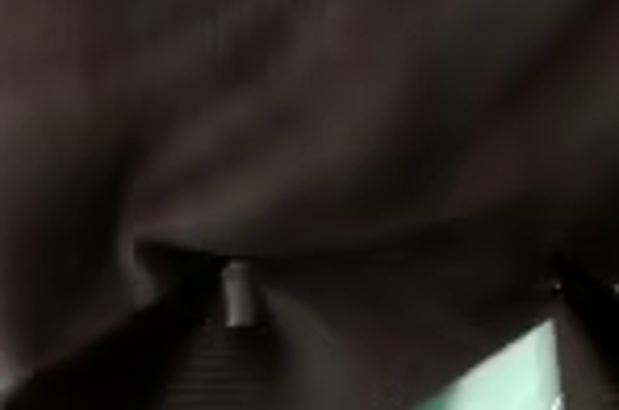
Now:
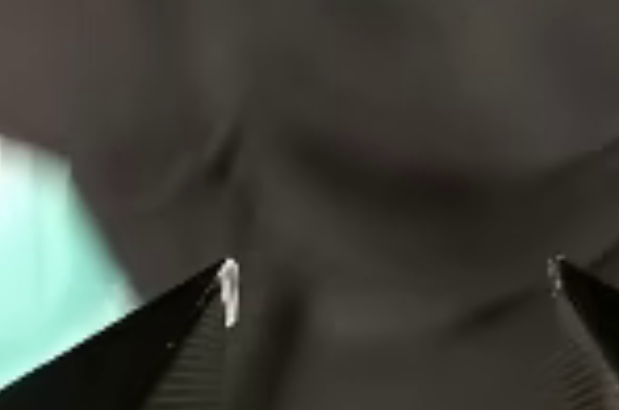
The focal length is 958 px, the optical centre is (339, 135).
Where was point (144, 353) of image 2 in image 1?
on the gripper
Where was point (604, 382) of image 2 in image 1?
on the gripper
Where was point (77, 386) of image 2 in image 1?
on the gripper
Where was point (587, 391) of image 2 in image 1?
on the gripper
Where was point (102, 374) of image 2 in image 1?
on the gripper
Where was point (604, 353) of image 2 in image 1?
on the gripper
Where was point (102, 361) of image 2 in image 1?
on the gripper
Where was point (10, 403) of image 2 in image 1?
on the gripper
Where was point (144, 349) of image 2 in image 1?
on the gripper
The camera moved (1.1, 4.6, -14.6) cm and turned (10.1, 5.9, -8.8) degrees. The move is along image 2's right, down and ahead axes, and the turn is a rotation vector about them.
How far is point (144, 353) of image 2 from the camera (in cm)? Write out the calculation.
Same point in image 1: it moves with the camera, so can't triangulate
Depth ~ 12.6 cm
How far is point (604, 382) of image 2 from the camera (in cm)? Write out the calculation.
Same point in image 1: it moves with the camera, so can't triangulate
Depth ~ 13.4 cm
